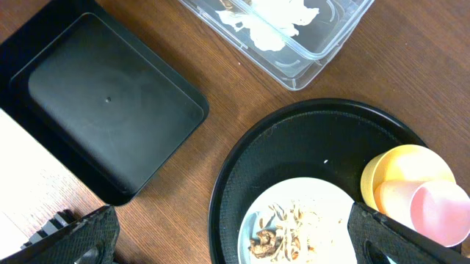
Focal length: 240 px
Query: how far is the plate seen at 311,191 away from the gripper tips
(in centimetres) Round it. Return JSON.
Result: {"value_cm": 28}
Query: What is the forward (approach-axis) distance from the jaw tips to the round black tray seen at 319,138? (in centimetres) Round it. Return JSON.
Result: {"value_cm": 25}
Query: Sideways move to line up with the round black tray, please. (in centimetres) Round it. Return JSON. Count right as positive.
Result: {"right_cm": 13}
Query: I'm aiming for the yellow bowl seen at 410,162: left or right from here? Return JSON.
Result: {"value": "right"}
